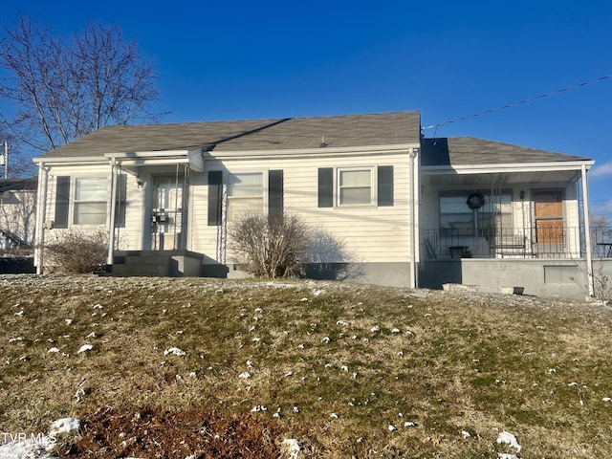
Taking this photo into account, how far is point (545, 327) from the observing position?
21.4 feet

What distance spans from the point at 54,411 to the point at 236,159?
903 cm

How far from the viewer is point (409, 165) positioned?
12.1 meters

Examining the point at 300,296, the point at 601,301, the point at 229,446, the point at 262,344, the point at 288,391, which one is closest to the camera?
the point at 229,446

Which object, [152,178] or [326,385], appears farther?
[152,178]

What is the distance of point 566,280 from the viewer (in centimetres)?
1259

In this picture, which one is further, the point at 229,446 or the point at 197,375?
the point at 197,375

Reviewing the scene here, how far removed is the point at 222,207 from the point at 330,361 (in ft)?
26.4

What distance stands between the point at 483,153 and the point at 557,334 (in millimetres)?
8720

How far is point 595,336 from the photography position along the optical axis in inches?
247

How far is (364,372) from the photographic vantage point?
203 inches

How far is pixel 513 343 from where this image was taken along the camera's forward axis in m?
5.93

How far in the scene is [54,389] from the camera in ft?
16.3

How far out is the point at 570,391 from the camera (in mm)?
4738

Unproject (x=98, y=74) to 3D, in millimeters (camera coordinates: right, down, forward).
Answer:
(-9645, -7240, 25234)

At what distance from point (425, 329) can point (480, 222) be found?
9.23m

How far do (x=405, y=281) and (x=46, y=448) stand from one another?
903 cm

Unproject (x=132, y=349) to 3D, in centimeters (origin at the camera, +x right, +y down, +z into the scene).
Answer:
(-186, 128, 579)

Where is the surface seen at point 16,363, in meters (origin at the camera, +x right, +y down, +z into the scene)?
(-2.95, 1.37, 5.53)

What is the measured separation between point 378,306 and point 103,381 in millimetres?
3596

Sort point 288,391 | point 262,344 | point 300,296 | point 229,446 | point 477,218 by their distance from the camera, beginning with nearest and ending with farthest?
point 229,446 → point 288,391 → point 262,344 → point 300,296 → point 477,218

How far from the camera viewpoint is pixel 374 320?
6598mm
